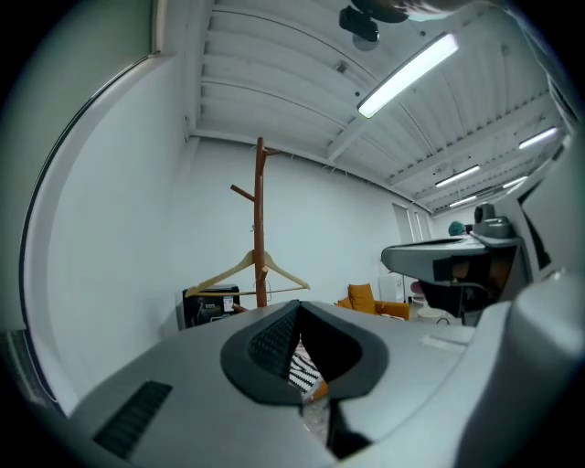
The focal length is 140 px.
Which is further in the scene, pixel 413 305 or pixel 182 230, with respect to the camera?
pixel 413 305

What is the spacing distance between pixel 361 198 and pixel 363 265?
3.907ft

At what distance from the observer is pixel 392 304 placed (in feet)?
4.739

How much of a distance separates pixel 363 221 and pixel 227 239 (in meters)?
2.054

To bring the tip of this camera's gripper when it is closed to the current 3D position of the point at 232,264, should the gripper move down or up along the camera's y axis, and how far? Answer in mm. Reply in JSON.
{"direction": "down", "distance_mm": 249}

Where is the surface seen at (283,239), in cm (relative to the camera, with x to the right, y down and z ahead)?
(-11.2, 5.9, 153.6)

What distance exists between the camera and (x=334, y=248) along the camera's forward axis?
1.789 metres

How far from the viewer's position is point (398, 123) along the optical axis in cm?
133.2

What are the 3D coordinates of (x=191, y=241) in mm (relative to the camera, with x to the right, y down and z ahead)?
(-983, 77, 1150)

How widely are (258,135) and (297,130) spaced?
528 millimetres

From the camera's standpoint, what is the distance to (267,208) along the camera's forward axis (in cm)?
154.0

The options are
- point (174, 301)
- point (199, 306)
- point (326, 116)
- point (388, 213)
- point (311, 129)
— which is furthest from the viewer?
point (388, 213)

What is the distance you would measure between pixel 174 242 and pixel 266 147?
1591 mm

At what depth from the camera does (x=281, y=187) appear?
5.528 feet

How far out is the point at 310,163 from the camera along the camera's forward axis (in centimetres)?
200.7

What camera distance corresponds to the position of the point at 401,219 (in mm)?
2927

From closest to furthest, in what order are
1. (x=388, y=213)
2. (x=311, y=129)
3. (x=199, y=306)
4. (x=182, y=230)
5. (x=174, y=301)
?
(x=199, y=306) → (x=174, y=301) → (x=182, y=230) → (x=311, y=129) → (x=388, y=213)

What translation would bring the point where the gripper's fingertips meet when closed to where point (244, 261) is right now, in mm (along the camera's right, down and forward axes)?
(-168, 38, 318)

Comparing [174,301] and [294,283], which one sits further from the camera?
[294,283]

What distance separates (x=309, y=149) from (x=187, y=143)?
5.326 ft

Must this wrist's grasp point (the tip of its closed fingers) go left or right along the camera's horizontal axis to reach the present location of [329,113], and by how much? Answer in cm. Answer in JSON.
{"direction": "right", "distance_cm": 42.9}

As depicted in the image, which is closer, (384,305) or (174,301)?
(174,301)

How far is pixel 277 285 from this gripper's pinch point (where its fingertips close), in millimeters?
1380

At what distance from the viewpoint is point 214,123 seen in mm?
1308

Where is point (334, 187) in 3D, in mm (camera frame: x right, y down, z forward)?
(635, -728, 2073)

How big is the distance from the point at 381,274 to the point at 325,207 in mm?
1503

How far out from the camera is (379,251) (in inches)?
86.34
